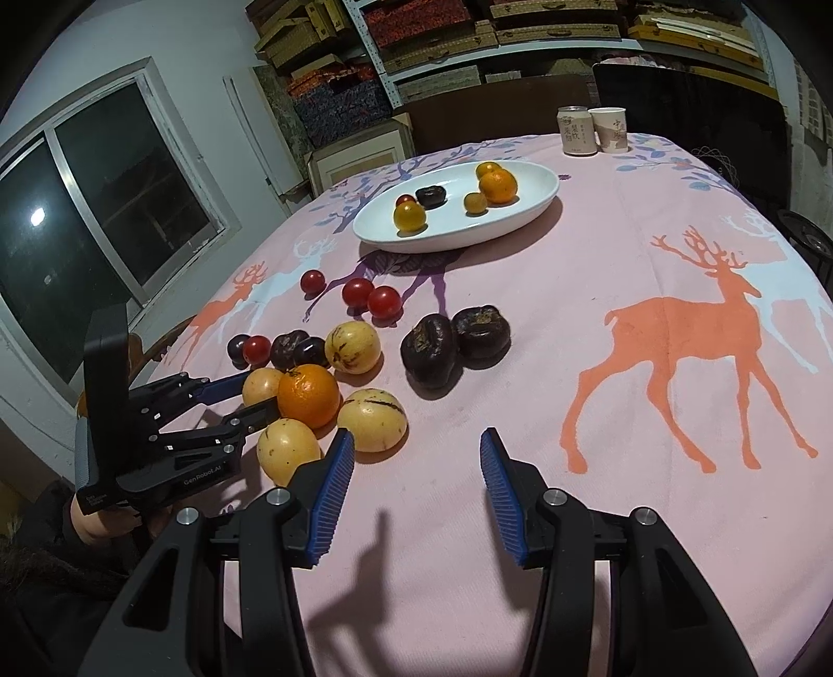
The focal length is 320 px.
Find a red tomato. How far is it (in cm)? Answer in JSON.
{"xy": [383, 302], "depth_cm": 26.1}
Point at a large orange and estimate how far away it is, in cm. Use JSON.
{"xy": [499, 184], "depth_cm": 32.4}
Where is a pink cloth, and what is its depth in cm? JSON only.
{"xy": [417, 588], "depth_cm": 12.0}
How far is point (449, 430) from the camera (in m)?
0.180
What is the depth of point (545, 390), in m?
0.174
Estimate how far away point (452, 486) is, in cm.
15.4
